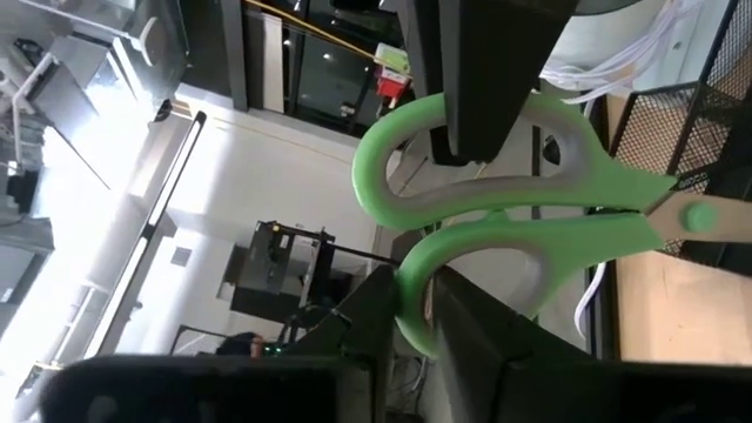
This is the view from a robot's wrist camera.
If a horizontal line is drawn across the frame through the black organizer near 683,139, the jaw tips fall below it.
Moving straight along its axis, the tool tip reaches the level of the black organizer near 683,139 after 16.3 cm.
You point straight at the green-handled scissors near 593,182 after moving 5.2 cm right and 2.7 cm up.
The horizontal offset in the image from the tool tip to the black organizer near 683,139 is 19.6 cm right.
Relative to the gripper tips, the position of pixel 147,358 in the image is lower.
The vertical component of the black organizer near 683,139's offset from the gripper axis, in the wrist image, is 1.7 cm up.
